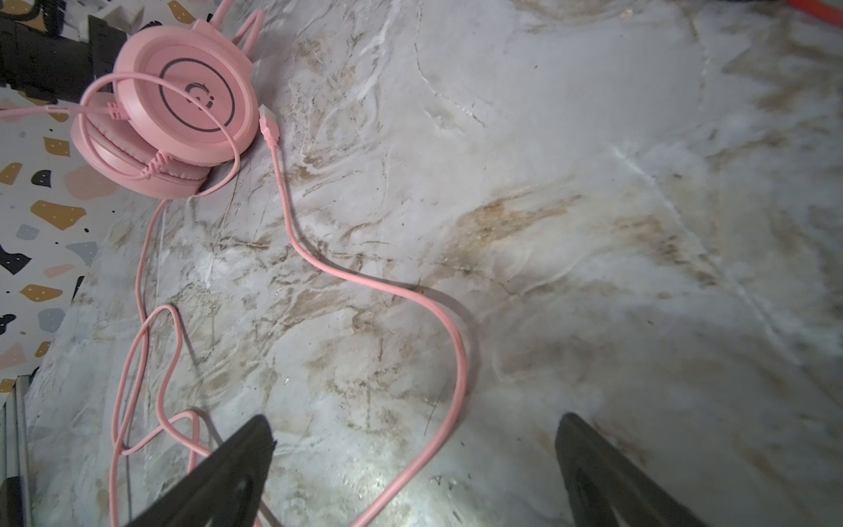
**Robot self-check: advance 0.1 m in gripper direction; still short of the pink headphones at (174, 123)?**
yes

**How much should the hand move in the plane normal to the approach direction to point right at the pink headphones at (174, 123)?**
It's 206 mm left and 71 mm up.

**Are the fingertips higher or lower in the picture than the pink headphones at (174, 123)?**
The fingertips are lower in the picture.

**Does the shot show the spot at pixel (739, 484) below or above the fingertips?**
The spot at pixel (739, 484) appears below the fingertips in the shot.

